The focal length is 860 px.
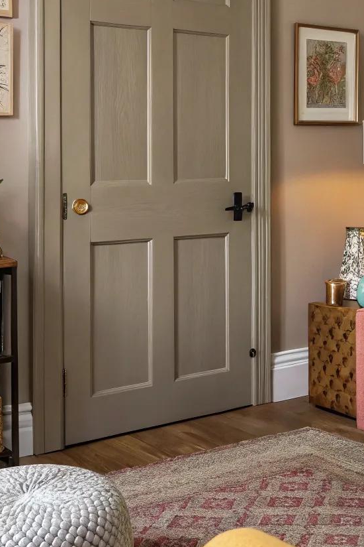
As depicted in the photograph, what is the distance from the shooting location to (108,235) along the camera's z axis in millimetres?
3732

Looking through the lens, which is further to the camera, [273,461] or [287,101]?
[287,101]

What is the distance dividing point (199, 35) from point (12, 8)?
0.90 meters

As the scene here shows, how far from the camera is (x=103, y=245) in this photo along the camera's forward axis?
3.74 meters

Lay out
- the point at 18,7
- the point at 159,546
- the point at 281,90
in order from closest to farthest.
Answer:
the point at 159,546 < the point at 18,7 < the point at 281,90

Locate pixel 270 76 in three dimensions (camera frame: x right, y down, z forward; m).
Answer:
(0.43, -0.96, 4.16)

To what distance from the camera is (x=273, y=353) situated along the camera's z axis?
4337 millimetres

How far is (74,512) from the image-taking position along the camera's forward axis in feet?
7.37

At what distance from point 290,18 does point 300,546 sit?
260cm

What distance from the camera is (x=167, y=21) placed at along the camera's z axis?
377 centimetres

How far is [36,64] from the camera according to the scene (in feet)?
11.3

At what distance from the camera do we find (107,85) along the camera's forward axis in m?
3.66

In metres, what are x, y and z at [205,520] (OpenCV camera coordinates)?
(0.08, 0.80, 2.90)

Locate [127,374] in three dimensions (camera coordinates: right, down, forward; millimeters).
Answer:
(-235, 437, 3852)

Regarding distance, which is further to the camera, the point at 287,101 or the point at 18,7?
the point at 287,101

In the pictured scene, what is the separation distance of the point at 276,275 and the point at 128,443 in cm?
114

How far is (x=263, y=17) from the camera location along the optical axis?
407 cm

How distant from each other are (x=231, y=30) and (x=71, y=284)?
1.41 meters

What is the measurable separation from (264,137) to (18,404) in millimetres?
1709

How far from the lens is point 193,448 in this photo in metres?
3.67

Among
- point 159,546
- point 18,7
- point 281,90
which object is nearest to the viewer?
point 159,546

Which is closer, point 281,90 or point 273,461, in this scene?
point 273,461

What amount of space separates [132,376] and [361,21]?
222 cm
